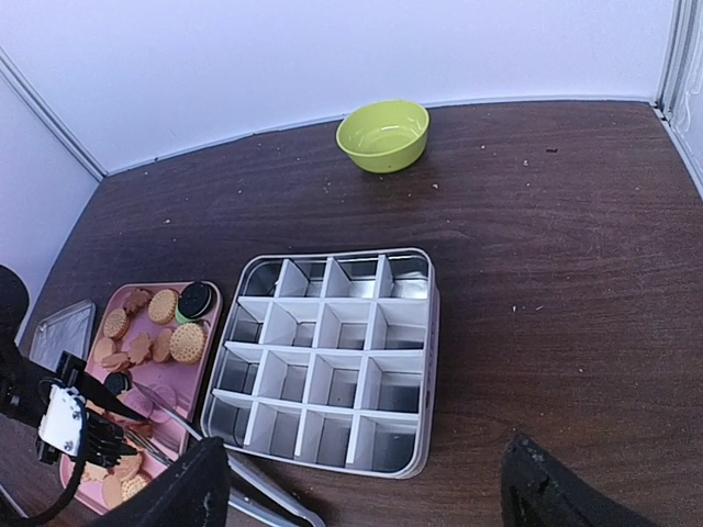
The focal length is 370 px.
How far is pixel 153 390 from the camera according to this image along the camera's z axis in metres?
0.361

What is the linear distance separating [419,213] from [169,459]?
376mm

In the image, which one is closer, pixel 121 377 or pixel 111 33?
pixel 121 377

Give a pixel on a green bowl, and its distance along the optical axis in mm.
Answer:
(406, 148), 392 mm

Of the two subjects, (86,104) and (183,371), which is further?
(86,104)

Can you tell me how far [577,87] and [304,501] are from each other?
0.615 meters

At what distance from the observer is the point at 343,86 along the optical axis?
1.744ft

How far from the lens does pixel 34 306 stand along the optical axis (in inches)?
22.21

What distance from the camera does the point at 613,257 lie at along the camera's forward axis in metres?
0.302

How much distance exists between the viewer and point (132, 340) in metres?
0.418

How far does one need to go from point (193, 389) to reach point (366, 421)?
0.196 metres

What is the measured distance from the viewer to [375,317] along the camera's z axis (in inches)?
11.43

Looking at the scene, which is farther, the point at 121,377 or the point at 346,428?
the point at 121,377

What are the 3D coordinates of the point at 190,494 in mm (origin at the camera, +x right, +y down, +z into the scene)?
(-39, 55, 70)

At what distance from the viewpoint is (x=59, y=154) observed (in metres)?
0.666

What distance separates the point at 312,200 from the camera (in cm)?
46.1

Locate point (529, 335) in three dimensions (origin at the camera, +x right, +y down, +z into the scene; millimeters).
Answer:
(148, 64, 292)

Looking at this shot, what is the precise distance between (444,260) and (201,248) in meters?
0.319
